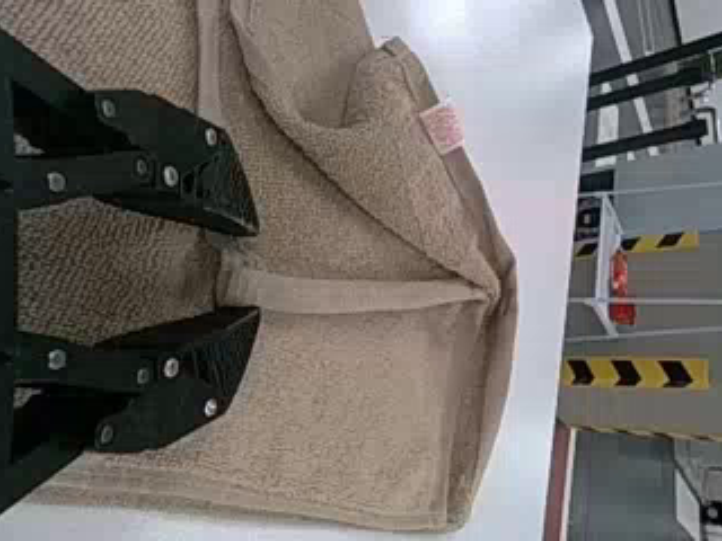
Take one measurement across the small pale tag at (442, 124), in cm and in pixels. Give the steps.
Real span ≈ 2.6 cm
Edge pixels: (434, 107), (455, 149)
Apparent span = √((455 - 434)² + (149 - 107)²) = 47 px
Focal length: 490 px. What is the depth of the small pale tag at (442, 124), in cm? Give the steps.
Depth = focal length × real span / apparent span = 490 × 2.6 / 47 = 27.1 cm
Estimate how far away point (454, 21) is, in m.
0.397
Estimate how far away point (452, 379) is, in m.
0.312
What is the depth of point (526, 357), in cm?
44.2
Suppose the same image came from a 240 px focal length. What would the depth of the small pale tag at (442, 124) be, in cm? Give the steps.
Depth = focal length × real span / apparent span = 240 × 2.6 / 47 = 13.3 cm
